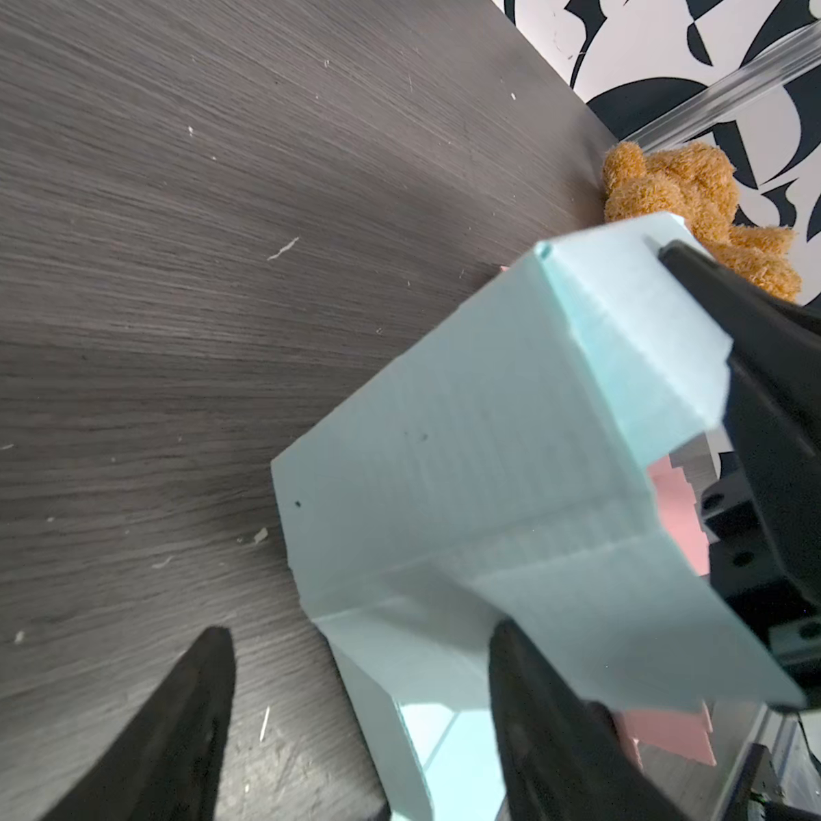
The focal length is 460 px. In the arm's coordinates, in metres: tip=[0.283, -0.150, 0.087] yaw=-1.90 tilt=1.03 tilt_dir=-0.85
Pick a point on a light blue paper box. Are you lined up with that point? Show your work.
Light blue paper box: pixel (466, 503)
Spot straight below the gripper: (200, 630)
Gap right in the image ~ 0.011 m
Gap up in the image ~ 0.027 m
Image right, in the arm's axes = (cos(yaw), sin(yaw)) = (cos(-1.90), sin(-1.90)) = (-0.323, -0.946)
Image up, in the arm's axes = (-sin(yaw), cos(yaw)) = (0.946, -0.323)
Move = gap right * image right + gap up * image up = 0.011 * (-0.323, -0.946) + 0.027 * (0.946, -0.323) = (0.022, -0.019) m
Goal = tip + move = (0.283, -0.150) + (0.022, -0.019) = (0.305, -0.169) m
Length of the move = sqrt(0.022**2 + (-0.019)**2) = 0.029 m
Lined up (within 0.02 m)? 0.029 >= 0.02, so no
